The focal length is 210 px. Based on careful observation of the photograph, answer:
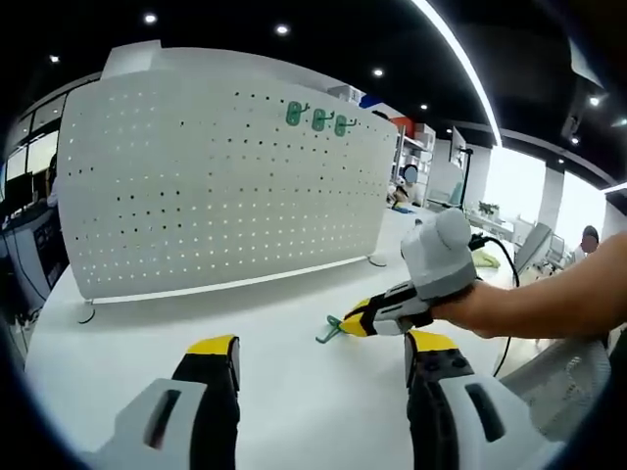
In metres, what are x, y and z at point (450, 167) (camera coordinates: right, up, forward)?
(3.497, 1.905, 4.459)

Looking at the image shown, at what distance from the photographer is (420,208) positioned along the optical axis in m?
1.806

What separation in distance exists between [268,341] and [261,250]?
17.0 cm

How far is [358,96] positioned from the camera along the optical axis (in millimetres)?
2522

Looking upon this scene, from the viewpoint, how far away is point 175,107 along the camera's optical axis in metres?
0.195

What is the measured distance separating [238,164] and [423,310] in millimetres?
313

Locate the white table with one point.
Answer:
[147,333]

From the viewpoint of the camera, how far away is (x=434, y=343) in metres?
0.083

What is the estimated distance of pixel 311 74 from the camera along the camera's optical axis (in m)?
2.465

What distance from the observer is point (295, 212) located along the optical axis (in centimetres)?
38.3

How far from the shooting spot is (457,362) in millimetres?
62

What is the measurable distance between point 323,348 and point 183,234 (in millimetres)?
271

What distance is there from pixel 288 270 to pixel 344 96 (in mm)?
2727

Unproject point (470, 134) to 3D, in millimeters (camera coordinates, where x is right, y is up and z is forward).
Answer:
(4117, 2840, 3926)

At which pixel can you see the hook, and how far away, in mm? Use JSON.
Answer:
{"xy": [332, 330], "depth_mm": 290}

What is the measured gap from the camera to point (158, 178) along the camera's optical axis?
0.732ft

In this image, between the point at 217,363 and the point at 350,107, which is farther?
the point at 350,107

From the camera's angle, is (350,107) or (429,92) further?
(429,92)

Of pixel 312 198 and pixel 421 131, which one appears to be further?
pixel 421 131

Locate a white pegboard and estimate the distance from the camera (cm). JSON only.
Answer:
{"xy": [216, 186], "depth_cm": 28.2}
